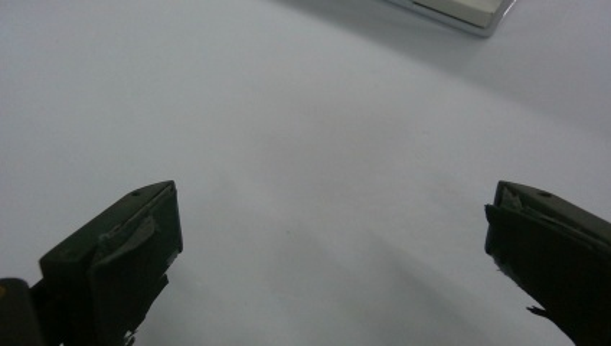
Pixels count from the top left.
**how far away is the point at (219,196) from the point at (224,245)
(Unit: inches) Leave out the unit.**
1

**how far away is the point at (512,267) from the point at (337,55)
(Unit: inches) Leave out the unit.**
6

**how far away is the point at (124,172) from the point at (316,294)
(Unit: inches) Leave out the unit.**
4

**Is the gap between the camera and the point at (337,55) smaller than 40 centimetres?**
Yes.

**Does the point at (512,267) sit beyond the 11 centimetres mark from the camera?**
No.

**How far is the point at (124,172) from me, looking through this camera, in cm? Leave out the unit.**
16

